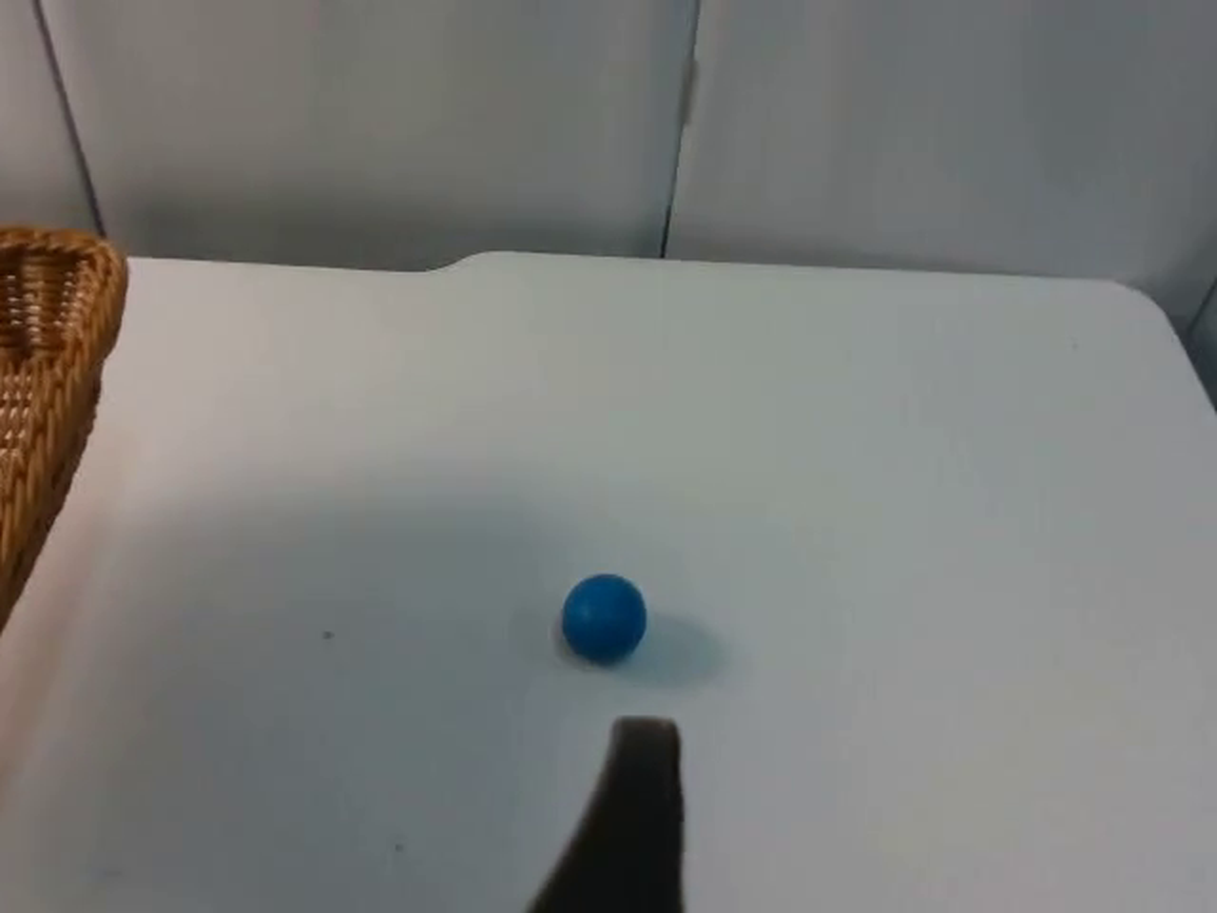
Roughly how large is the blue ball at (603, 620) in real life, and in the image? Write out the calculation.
Real size ≈ 4.3 cm
Edge pixels: (603, 575), (603, 662)
Size in the image = 662 - 575 = 87 px
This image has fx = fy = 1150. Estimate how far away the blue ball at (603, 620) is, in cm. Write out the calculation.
Distance from the camera = focal length · real size / size in the image = 1150 · 4.3 / 87 = 56.8 cm
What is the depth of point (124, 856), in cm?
50.8
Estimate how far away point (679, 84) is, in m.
0.755
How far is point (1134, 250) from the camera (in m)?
0.843
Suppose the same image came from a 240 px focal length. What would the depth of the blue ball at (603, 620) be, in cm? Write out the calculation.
Distance from the camera = focal length · real size / size in the image = 240 · 4.3 / 87 = 11.9 cm
